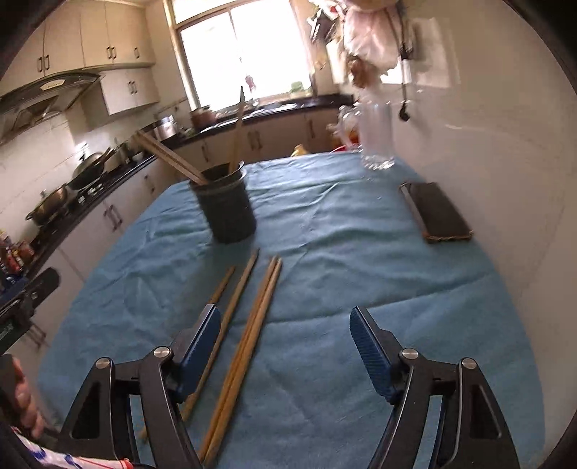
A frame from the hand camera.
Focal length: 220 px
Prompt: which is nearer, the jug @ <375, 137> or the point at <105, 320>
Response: The closer one is the point at <105, 320>.

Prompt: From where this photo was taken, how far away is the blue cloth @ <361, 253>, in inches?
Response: Estimated at 10.1 in.

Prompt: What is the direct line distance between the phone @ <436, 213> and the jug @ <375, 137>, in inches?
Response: Somewhere around 9.2 in.

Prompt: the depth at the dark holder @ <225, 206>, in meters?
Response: 0.288 m from the camera.

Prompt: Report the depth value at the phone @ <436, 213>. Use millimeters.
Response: 268 mm.

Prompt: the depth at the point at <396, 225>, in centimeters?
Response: 28.2 cm.

